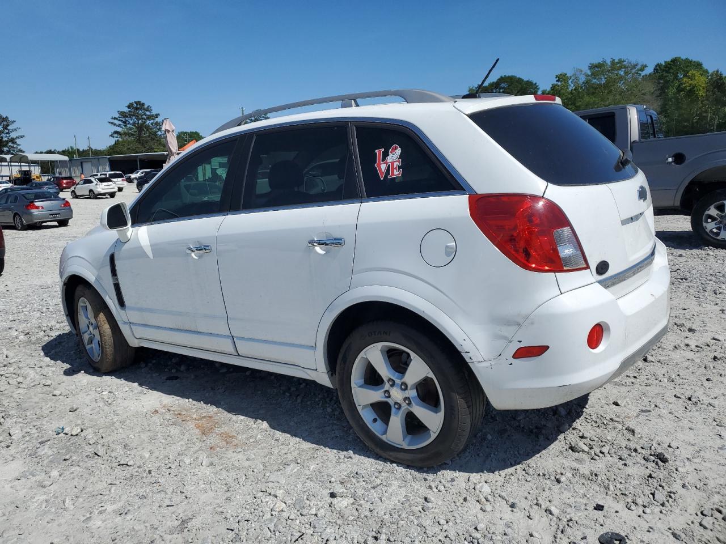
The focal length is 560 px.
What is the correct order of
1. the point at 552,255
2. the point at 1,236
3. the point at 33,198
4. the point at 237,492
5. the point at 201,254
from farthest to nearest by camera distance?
the point at 33,198
the point at 1,236
the point at 201,254
the point at 237,492
the point at 552,255

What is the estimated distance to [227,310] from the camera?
11.3ft

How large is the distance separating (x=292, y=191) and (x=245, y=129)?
0.67 metres

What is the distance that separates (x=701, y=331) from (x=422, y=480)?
3065mm

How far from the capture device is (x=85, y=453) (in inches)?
130

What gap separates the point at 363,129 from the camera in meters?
2.96

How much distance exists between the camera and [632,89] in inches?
2165

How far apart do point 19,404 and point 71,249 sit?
1277 mm

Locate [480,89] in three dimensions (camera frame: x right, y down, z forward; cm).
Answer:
(75, -117, 359)

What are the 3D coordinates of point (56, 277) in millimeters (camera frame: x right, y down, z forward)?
(-5050, 98, 9258)

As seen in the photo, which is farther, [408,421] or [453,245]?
[408,421]

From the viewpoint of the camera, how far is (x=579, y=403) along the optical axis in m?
3.41

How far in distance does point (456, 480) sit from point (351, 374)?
0.73 m

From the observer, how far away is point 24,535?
258 centimetres

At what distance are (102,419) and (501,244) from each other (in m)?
2.91

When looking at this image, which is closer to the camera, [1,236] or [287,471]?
[287,471]

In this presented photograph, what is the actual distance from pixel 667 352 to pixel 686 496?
192 cm

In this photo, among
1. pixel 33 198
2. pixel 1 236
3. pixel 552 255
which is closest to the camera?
pixel 552 255

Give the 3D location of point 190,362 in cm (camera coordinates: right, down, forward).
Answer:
(-146, 77, 477)

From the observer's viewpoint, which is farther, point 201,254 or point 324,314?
point 201,254

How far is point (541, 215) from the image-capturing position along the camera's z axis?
2.37 m

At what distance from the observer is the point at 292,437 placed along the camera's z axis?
10.9 feet

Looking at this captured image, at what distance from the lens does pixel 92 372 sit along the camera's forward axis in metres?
4.65
